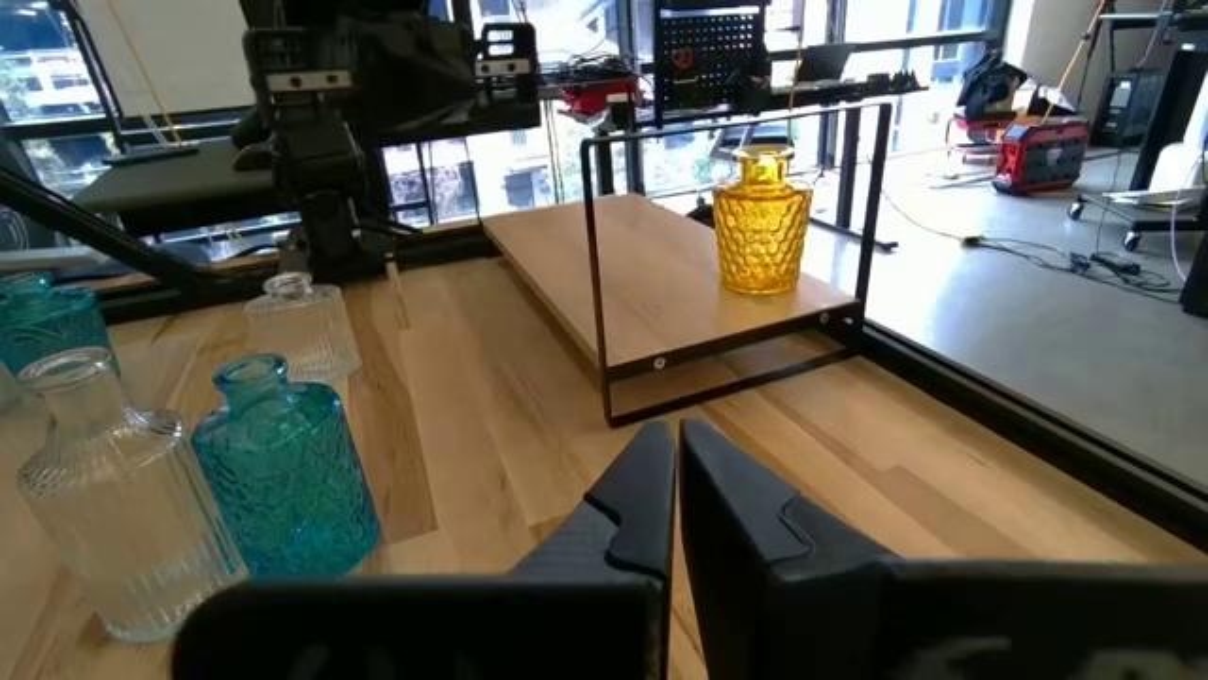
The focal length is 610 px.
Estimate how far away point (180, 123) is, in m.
2.541
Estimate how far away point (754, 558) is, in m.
0.062
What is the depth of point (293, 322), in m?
0.458
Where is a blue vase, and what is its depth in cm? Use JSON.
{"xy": [274, 450], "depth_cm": 26.3}
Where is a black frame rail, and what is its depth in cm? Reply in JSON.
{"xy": [840, 320], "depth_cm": 46.8}
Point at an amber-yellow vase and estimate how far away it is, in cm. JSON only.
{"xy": [761, 206], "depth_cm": 42.8}
